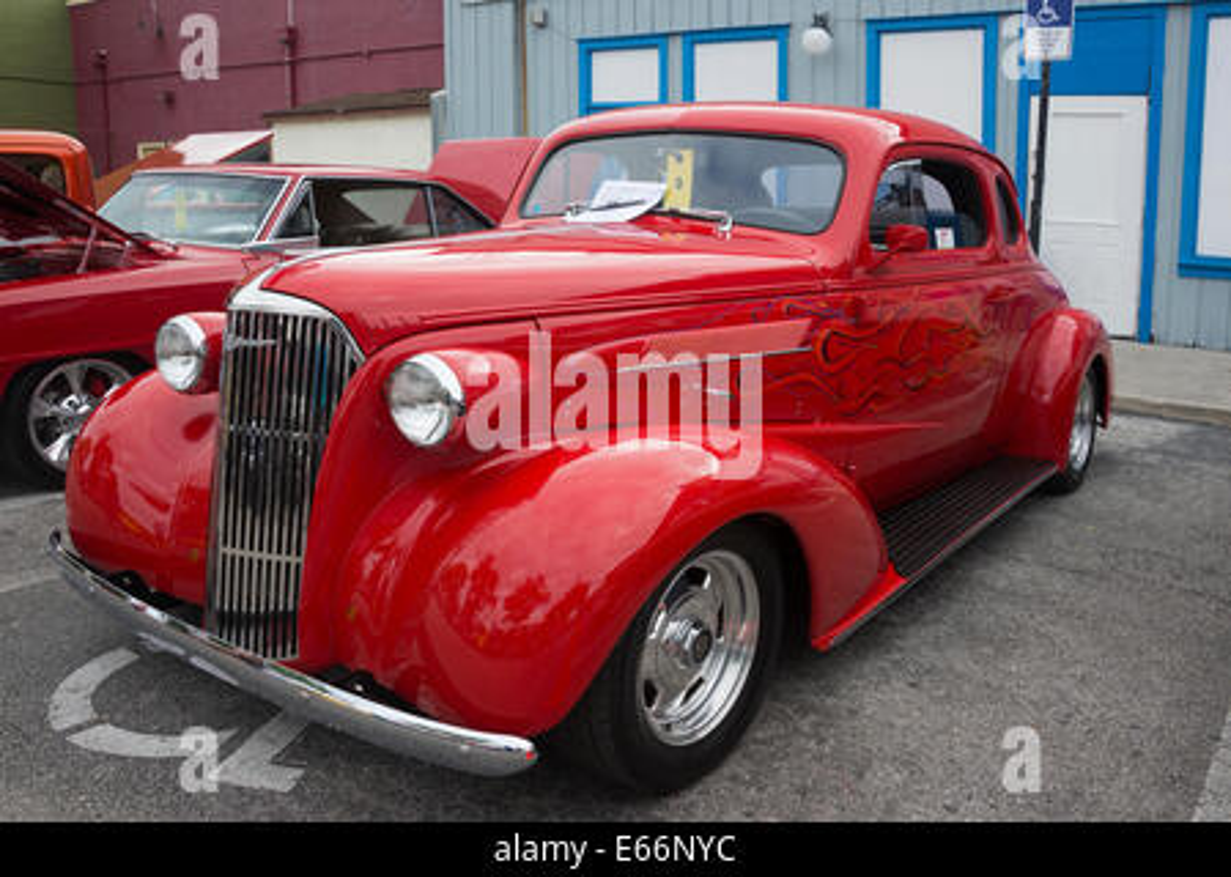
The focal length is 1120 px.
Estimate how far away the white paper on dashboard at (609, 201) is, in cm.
372.5
